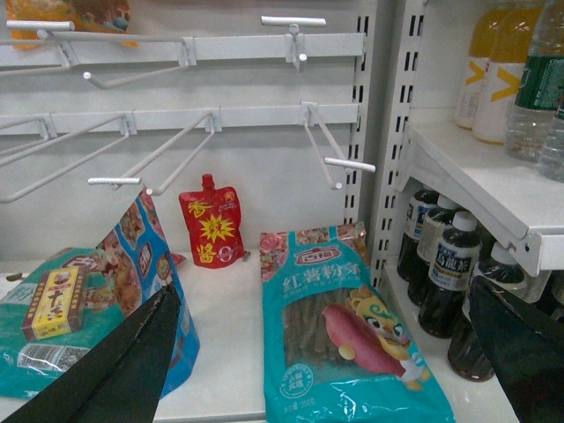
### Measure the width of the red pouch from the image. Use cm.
Approximately 9.5 cm.

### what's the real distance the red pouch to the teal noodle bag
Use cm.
Approximately 29.3 cm.

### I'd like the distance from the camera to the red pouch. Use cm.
Approximately 61.9 cm.

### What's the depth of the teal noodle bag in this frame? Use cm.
Approximately 44.5 cm.

